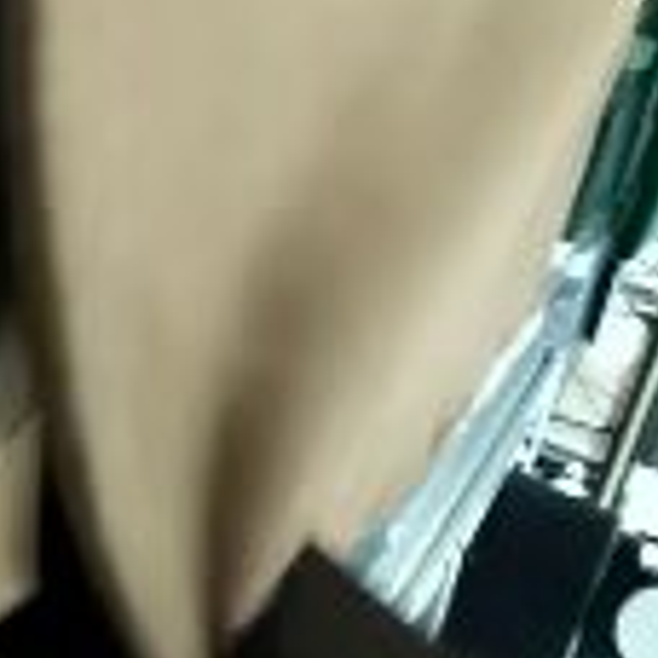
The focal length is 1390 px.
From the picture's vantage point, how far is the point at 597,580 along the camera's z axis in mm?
775

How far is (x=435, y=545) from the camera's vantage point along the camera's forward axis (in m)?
0.733

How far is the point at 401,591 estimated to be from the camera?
690mm

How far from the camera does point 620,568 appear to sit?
0.785 meters

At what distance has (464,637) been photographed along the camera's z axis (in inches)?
31.49

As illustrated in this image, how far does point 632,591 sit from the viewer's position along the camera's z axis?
0.780m

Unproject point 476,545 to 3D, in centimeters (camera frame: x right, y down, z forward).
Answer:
(8.1, 12.1, 78.3)

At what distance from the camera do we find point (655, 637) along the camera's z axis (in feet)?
2.607

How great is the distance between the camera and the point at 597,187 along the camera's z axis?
3.028ft

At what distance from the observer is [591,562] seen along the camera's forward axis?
77.7cm

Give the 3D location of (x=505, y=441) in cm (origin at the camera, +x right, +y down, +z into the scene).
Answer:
(10.3, 6.6, 83.0)
